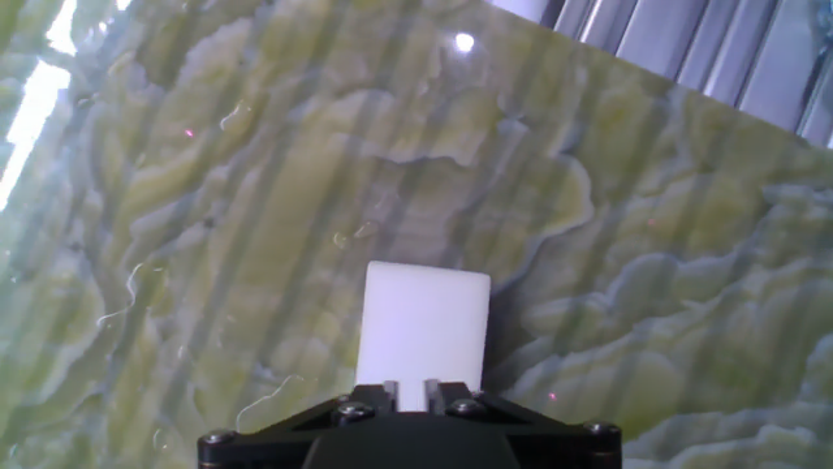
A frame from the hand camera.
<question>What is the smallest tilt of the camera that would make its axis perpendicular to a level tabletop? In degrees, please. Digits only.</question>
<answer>2</answer>
